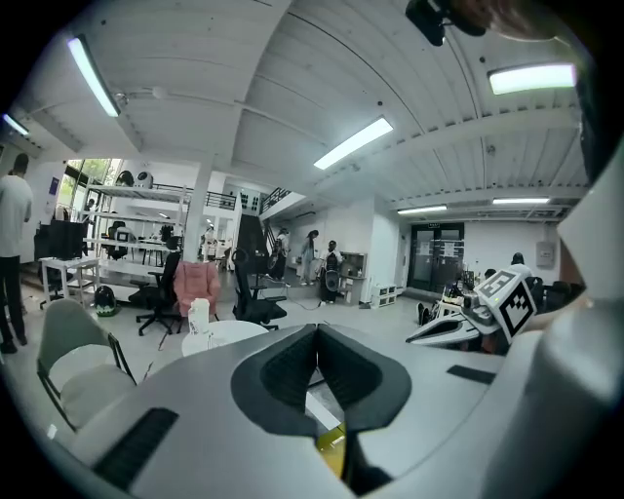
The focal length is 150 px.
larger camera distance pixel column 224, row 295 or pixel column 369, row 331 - Pixel column 224, row 295
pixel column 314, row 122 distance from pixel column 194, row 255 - 283 centimetres
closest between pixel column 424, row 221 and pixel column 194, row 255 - Pixel column 194, row 255
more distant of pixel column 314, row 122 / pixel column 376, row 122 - Pixel column 314, row 122
